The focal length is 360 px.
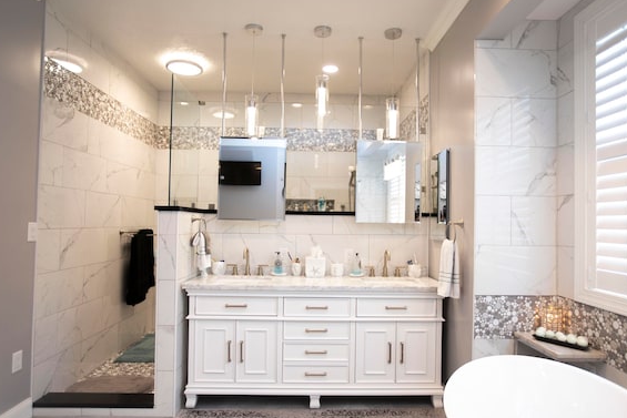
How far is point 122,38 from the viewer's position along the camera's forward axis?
10.0ft

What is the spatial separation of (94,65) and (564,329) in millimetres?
3947

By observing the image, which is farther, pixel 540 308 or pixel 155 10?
pixel 155 10

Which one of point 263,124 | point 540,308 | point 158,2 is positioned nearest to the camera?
point 540,308

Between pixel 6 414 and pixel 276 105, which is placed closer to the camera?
pixel 6 414

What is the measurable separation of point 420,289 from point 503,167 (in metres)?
0.97

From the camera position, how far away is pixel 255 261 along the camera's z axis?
301 cm

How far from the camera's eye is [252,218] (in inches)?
116

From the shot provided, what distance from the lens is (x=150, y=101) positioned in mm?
4028

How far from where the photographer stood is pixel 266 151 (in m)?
3.01

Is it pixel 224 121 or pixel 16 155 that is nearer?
pixel 16 155

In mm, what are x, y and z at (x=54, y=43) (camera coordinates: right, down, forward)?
(-1838, -1176, 2610)

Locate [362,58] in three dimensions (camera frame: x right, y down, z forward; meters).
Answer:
(0.43, -1.33, 3.17)

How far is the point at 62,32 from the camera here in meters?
2.68

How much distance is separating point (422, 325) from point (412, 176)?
1204 millimetres

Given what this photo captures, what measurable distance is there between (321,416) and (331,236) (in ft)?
4.35

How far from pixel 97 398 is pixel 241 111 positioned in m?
2.50

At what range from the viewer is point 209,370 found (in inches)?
96.1

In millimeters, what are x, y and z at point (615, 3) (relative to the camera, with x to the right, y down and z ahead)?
(1444, -982, 1692)

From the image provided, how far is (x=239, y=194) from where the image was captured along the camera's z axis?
9.70 ft

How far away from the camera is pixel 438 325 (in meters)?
2.48

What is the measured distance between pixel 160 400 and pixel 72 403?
0.59 metres

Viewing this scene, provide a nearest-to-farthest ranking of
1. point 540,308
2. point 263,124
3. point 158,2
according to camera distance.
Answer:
point 540,308
point 158,2
point 263,124
